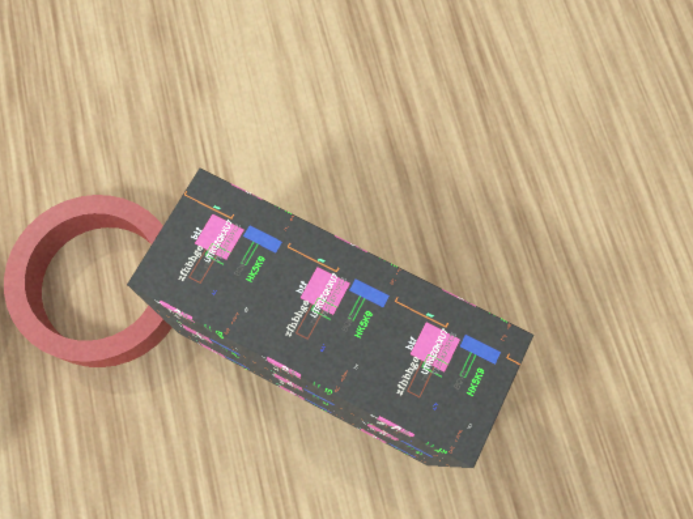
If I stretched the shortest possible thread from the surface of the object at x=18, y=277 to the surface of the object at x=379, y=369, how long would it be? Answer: 5 millimeters
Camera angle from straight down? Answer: 18°
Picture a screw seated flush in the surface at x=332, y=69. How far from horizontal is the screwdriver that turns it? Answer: 90°
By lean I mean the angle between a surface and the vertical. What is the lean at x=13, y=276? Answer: 90°
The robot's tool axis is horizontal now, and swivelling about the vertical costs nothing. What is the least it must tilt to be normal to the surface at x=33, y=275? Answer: 0°
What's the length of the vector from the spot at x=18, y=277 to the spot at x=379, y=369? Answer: 224 millimeters
